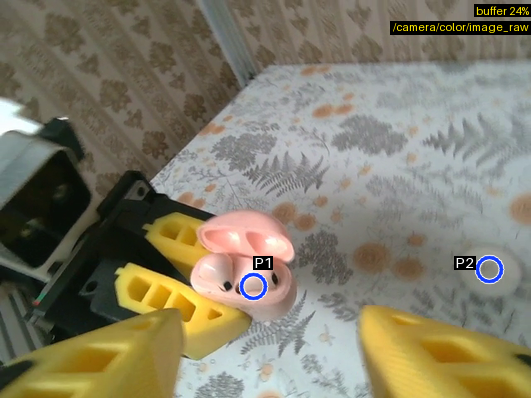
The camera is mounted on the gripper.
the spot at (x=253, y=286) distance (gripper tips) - 4.3 cm.
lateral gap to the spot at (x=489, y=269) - 20.3 cm to the right.
